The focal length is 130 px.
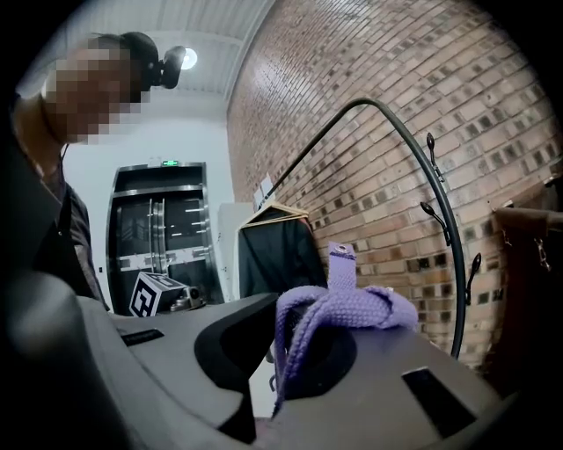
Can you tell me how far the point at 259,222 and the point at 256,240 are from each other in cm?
11.2

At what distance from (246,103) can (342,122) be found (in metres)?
1.96

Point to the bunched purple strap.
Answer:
(346,307)

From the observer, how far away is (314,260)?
76.6 centimetres

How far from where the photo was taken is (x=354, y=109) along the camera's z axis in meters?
0.50

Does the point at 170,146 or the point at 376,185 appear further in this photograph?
the point at 170,146

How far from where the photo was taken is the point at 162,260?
5.793ft

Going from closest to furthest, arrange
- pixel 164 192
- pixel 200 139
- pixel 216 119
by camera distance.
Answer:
pixel 164 192, pixel 200 139, pixel 216 119

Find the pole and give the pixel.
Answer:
[442,206]

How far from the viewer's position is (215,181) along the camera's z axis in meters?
2.45

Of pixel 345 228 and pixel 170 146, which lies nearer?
pixel 345 228

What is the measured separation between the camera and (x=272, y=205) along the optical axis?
34.55 inches

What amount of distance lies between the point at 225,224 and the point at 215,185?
1400 millimetres

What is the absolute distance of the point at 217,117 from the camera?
112.02 inches

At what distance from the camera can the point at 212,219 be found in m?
2.25

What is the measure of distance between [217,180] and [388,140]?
9.034 ft

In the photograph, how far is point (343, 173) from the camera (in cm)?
63.2

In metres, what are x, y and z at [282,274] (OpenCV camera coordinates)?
(0.005, 0.293, 0.751)

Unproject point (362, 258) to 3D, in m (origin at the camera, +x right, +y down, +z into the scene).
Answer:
(0.404, 0.170, 0.593)
